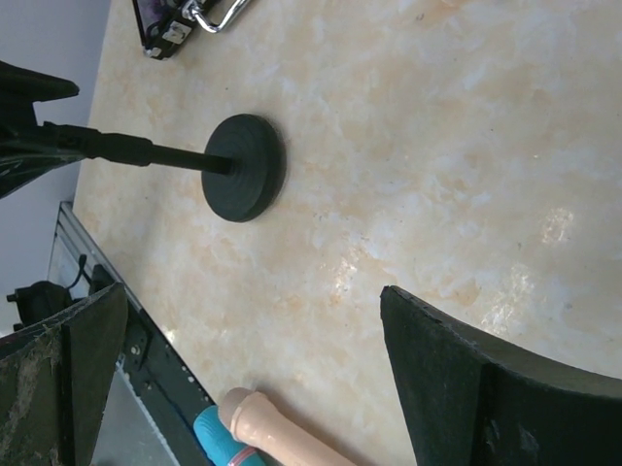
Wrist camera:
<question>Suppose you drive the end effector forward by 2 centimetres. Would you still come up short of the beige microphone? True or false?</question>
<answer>True.</answer>
